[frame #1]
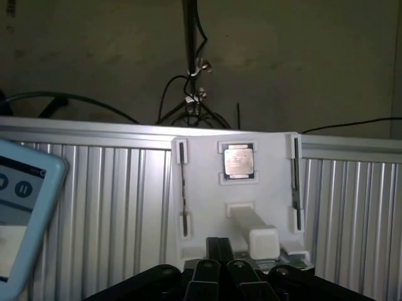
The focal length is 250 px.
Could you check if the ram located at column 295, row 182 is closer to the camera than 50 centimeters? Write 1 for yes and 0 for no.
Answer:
1
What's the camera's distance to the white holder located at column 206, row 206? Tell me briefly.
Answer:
The depth is 37.0 centimeters.
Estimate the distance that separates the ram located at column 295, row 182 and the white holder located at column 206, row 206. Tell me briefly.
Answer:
Looks like 13.4 centimeters.
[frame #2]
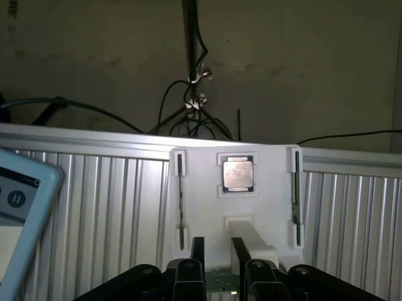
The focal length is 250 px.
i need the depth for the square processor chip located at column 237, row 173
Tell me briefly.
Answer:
35.1 centimeters from the camera.
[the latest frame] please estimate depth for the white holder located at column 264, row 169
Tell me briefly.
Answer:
The camera is 36.3 centimeters from the white holder located at column 264, row 169.
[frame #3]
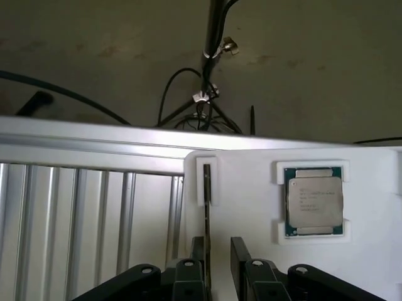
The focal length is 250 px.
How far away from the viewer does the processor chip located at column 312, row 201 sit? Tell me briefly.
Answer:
Somewhere near 18.5 centimeters.
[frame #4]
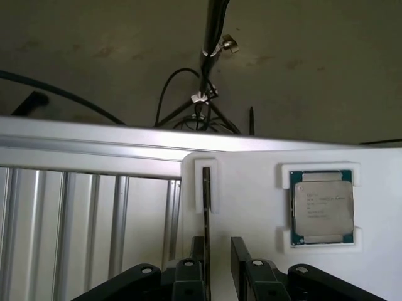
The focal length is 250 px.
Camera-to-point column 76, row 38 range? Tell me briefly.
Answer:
The camera is 102.1 centimeters from point column 76, row 38.
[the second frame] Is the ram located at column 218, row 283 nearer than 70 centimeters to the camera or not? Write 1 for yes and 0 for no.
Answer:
1
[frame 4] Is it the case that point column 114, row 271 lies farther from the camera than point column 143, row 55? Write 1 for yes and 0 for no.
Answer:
0
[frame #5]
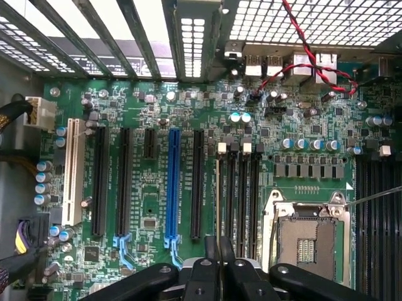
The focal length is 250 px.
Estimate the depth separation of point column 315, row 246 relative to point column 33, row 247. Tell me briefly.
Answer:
Just about 4.6 centimeters.
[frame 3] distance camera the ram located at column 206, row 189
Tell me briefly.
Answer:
The ram located at column 206, row 189 sits about 17.5 centimeters away.
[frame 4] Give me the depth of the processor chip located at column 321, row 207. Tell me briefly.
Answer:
I'd say 17.0 centimeters.
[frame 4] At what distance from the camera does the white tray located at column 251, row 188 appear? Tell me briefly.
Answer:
About 17.9 centimeters from the camera.
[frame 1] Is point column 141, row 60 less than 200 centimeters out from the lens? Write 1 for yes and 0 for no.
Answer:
1
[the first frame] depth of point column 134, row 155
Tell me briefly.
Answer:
I'd estimate 37.8 centimeters.
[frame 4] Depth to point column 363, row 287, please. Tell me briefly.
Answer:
I'd estimate 18.2 centimeters.
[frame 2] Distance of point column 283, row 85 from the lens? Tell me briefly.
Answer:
Somewhere near 122.6 centimeters.
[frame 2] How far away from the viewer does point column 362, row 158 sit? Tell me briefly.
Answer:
That's 37.6 centimeters.
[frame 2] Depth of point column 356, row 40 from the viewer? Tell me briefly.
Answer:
125.0 centimeters or so.
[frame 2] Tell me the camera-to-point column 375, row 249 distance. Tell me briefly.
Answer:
About 38.0 centimeters.
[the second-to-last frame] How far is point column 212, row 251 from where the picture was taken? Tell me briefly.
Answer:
Roughly 17.7 centimeters from the viewpoint.
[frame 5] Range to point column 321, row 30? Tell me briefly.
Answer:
Somewhere near 16.5 centimeters.
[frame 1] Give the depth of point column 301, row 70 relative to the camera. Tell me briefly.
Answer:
Approximately 123.6 centimeters.
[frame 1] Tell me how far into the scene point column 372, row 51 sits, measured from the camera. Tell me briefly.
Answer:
The camera is 125.2 centimeters from point column 372, row 51.
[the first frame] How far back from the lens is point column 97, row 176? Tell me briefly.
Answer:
37.5 centimeters from the camera.
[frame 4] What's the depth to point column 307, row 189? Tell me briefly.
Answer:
Estimated at 17.0 centimeters.
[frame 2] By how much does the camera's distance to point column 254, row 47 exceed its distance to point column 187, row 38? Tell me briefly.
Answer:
Around 89.1 centimeters deeper.
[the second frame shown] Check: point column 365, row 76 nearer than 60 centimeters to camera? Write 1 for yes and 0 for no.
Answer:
0
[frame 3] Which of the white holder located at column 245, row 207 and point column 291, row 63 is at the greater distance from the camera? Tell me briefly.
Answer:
Point column 291, row 63, I'd say.
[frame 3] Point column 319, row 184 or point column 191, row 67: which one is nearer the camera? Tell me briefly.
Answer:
Closer: point column 319, row 184
